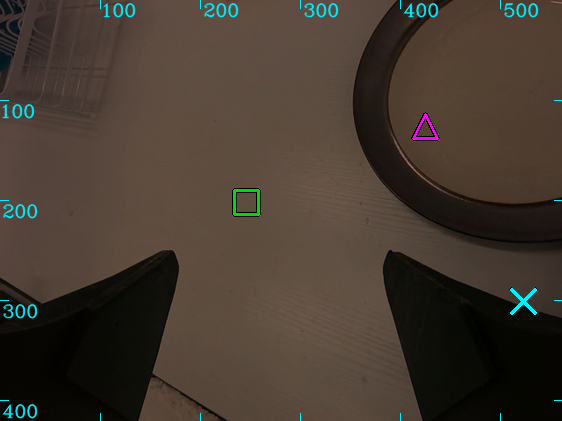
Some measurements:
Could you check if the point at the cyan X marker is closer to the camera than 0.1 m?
No
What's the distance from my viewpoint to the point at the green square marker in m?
About 0.354 m
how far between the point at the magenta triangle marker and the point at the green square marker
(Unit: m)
About 0.180 m
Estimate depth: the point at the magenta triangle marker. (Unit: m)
About 0.283 m
